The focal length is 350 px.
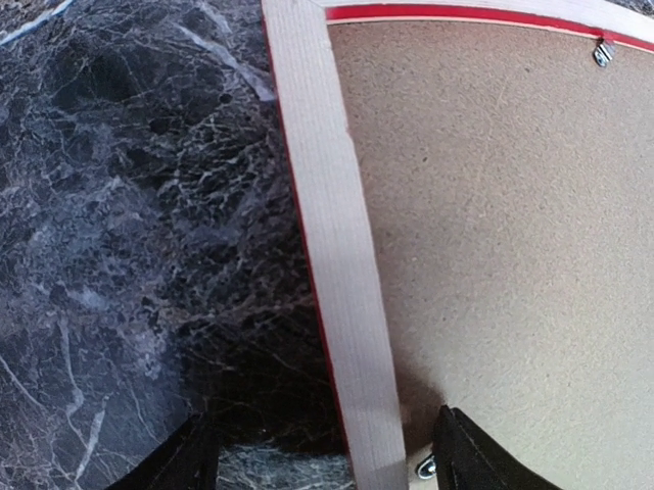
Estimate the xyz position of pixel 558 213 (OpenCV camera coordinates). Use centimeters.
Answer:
(8.0, -1.1, 9.8)

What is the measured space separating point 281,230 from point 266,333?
30 mm

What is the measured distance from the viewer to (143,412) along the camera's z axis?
97 millimetres

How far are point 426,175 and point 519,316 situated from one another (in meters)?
0.057

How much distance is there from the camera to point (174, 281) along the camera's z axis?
0.097 m

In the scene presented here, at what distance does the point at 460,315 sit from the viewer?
9.8 centimetres

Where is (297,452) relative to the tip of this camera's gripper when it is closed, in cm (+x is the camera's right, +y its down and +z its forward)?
(-0.9, 1.5, 1.0)

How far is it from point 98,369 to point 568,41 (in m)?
0.210

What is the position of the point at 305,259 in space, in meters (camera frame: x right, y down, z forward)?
(-0.004, 0.004, 0.100)

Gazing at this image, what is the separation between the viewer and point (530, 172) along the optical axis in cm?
9.6

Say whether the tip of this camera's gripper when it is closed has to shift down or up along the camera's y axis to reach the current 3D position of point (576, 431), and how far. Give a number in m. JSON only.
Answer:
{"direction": "down", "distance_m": 0.025}

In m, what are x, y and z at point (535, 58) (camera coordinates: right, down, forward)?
(0.078, -0.068, 0.097)

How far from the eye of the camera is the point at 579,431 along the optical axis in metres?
0.107

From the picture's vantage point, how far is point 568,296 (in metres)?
0.102

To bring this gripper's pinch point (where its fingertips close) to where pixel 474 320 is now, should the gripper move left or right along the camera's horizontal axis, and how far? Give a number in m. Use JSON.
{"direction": "right", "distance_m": 0.046}

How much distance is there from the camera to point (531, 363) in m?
0.103

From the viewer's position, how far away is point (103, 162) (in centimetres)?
9.2

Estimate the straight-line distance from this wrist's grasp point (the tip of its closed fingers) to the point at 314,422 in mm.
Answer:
11

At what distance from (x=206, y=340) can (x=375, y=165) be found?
0.070 m

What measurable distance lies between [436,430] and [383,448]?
0.018 m

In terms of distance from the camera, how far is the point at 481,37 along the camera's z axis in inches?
3.75

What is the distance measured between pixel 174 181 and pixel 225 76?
0.035 meters
